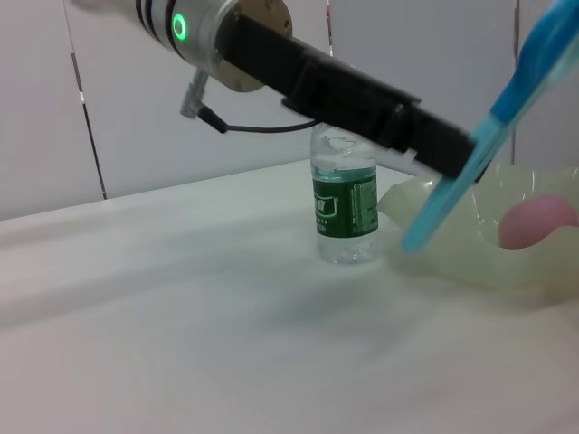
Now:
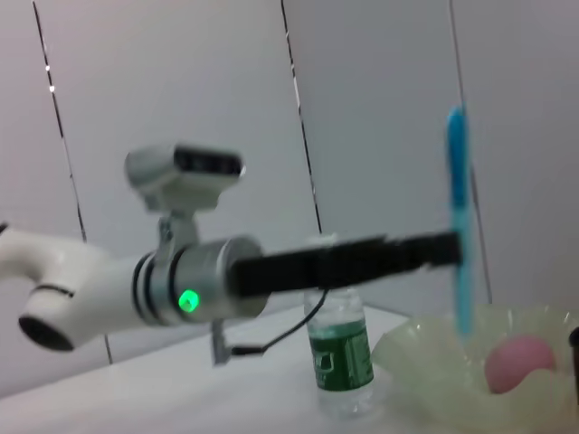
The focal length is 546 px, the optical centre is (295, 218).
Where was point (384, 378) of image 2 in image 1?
[389, 228]
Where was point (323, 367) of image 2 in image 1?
[325, 212]
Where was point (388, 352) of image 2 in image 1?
[397, 203]
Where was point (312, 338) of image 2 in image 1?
[316, 180]
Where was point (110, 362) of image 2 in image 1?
[106, 197]
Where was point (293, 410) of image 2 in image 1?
[290, 254]
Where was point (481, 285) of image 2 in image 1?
[506, 144]
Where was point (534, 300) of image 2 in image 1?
[563, 162]
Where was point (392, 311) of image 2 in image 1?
[402, 170]
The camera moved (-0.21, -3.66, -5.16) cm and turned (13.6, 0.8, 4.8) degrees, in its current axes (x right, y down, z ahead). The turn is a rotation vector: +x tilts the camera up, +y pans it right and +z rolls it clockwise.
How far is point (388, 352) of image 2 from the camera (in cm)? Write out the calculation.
In image 1: (397, 203)
Lens distortion: small
Without the rotation = (397, 203) rotated by (-13.6, -0.8, -4.8) degrees = (395, 326)
Parallax in y = 326 - 352 = -26 px
Pixels from centre = 326 - 218 = 108 px
Depth = (focal length * move down - pixels from centre * move ahead) / parallax = (546 * (-3.66) - 108 * (-5.16)) / (-26) = (-1998.36 - (-557.28)) / (-26) = -1441.08 / (-26) = 55.4 cm
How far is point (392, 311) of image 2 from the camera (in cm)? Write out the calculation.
In image 1: (402, 170)
Lens distortion: small
Without the rotation = (402, 170) rotated by (-13.6, -0.8, -4.8) degrees = (396, 292)
Parallax in y = 292 - 311 = -19 px
Pixels from centre = 292 - 218 = 74 px
Depth = (focal length * move down - pixels from centre * move ahead) / parallax = (546 * (-3.66) - 74 * (-5.16)) / (-19) = (-1998.36 - (-381.84)) / (-19) = -1616.52 / (-19) = 85.1 cm
